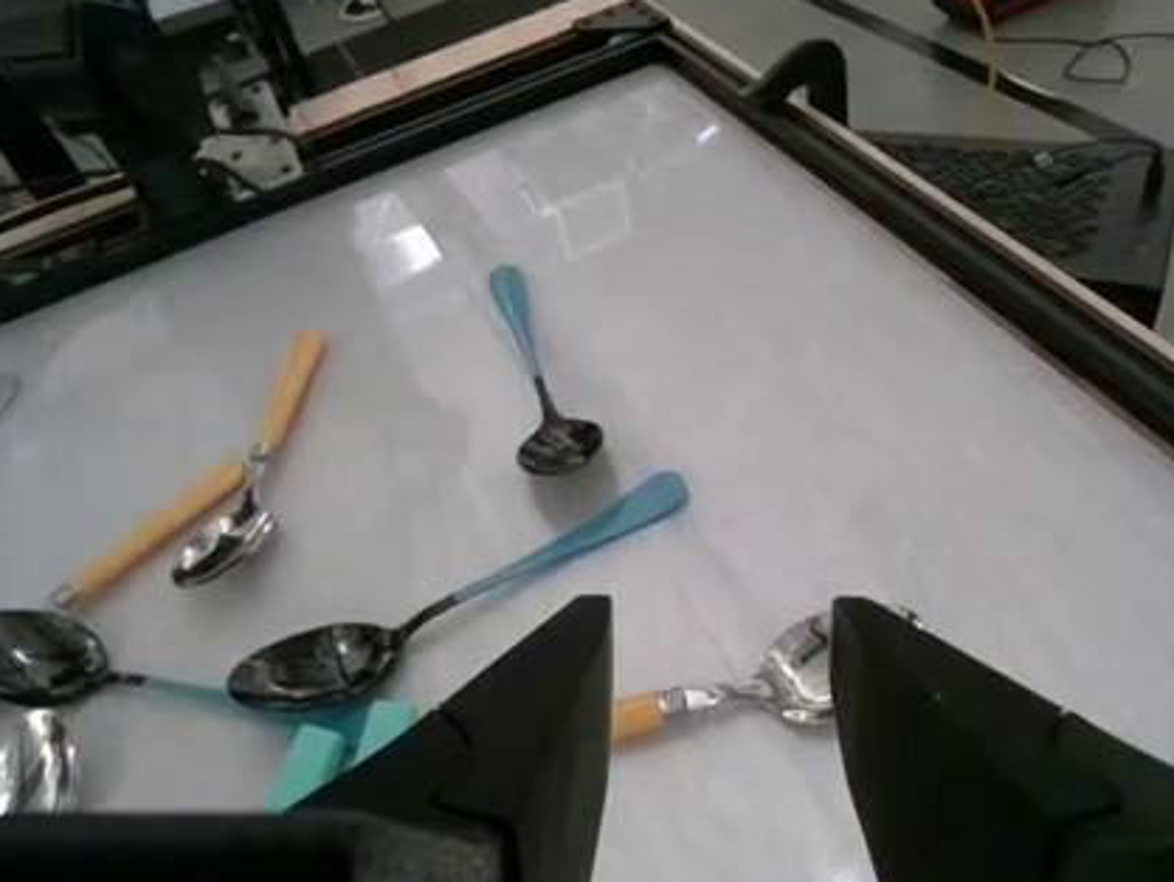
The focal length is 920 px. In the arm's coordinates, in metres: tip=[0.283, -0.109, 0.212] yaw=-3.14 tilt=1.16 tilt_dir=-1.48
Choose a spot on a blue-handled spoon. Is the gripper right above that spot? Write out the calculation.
Blue-handled spoon: at (463, 604)
Spot straight below the gripper: below the picture
Gap right in the picture ≈ -0.126 m
Gap up in the picture ≈ 0.176 m
Picture right, in the arm's axes = (cos(yaw), sin(yaw)) = (cos(-3.14), sin(-3.14)) = (-1.000, -0.002)
Picture up, in the arm's axes = (-sin(yaw), cos(yaw)) = (0.002, -1.000)
Move = gap right × picture right + gap up × picture up = -0.126 × (-1.000, -0.002) + 0.176 × (0.002, -1.000) = (0.126, -0.176) m
Target = tip + move = (0.283, -0.109) + (0.126, -0.176) = (0.409, -0.285) m
Length of the move = √(0.126² + (-0.176)²) = 0.216 m
Lined up (within 0.02 m)? 0.216 ≥ 0.02, so no
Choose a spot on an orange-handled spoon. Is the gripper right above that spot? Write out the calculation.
Orange-handled spoon: at (800, 674)
Spot straight below the gripper: below the picture
Gap right in the picture ≈ 0.011 m
Gap up in the picture ≈ 0.125 m
Picture right, in the arm's axes = (cos(yaw), sin(yaw)) = (cos(-3.14), sin(-3.14)) = (-1.000, -0.002)
Picture up, in the arm's axes = (-sin(yaw), cos(yaw)) = (0.002, -1.000)
Move = gap right × picture right + gap up × picture up = 0.011 × (-1.000, -0.002) + 0.125 × (0.002, -1.000) = (-0.011, -0.125) m
Target = tip + move = (0.283, -0.109) + (-0.011, -0.125) = (0.272, -0.234) m
Length of the move = √((-0.011)² + (-0.125)²) = 0.125 m
Lined up (within 0.02 m)? 0.125 ≥ 0.02, so no
